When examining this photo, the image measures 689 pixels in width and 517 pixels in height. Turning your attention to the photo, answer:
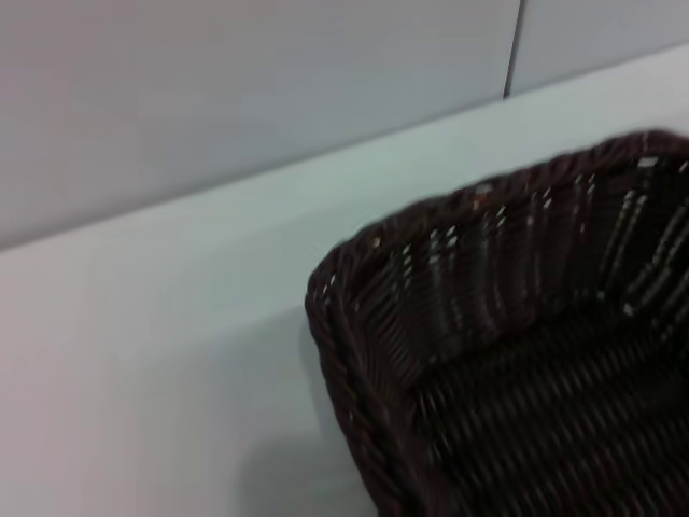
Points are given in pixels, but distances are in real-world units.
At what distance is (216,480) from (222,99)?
233mm

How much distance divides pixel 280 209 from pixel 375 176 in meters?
0.071

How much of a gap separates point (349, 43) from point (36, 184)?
0.724 ft

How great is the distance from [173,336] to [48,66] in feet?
0.565

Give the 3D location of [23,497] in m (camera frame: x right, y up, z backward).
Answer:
(-0.170, -0.128, -0.358)

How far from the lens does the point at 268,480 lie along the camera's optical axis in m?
0.354

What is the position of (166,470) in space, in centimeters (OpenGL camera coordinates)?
(-9.4, -11.4, -36.2)

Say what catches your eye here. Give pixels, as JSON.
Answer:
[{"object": "brown basket", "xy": [517, 355]}]

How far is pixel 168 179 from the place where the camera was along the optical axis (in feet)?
1.513

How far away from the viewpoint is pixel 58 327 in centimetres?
42.3

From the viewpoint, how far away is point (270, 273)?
42.8cm

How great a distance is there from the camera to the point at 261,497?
0.349 meters

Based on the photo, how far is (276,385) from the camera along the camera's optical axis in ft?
1.269

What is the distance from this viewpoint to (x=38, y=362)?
40.9cm

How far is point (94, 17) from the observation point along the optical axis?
0.359 metres
